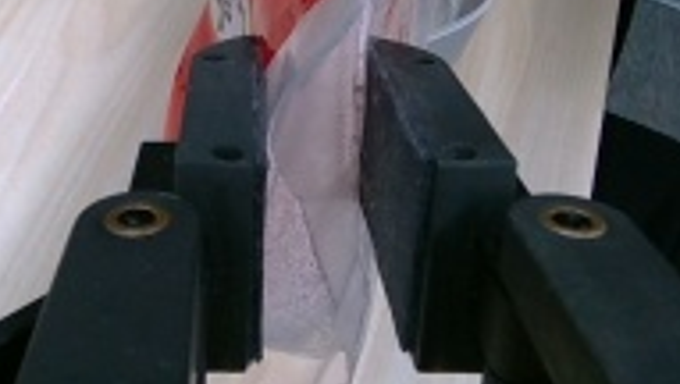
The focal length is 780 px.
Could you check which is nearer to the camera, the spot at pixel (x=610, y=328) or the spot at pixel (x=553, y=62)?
the spot at pixel (x=610, y=328)

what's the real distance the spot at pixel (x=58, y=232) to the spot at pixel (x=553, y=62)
approx. 10.4 inches

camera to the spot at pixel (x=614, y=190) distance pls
approx. 19.0 inches

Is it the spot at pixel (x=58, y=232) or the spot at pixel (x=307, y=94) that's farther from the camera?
the spot at pixel (x=58, y=232)

